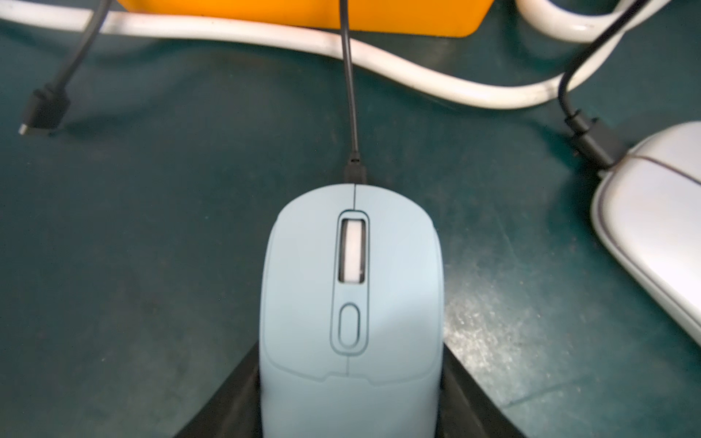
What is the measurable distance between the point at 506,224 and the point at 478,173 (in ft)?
0.070

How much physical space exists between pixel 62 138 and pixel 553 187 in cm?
21.0

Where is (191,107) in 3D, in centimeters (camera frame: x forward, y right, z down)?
(10.6, -6.8, -4.3)

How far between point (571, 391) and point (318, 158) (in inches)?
5.09

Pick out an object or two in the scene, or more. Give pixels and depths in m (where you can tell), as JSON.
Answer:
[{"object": "orange power strip", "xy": [303, 15], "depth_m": 0.097}, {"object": "blue mouse", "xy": [303, 288]}, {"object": "worktop", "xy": [133, 246], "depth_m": 0.105}]

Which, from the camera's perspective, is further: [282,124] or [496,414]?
[282,124]

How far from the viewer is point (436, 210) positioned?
0.099 meters

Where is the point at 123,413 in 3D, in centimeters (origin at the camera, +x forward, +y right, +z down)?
(10.2, -9.4, 7.9)

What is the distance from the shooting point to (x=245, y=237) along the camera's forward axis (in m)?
0.102

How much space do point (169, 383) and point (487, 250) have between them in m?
0.140

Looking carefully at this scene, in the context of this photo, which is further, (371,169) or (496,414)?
(371,169)

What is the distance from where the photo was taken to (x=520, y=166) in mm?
97

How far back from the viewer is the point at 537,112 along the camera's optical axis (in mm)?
98

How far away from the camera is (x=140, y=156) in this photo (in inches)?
4.20

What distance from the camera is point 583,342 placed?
9.3 centimetres

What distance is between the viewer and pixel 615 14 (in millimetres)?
89

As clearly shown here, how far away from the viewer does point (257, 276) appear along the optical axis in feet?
0.333

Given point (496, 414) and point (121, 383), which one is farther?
point (121, 383)
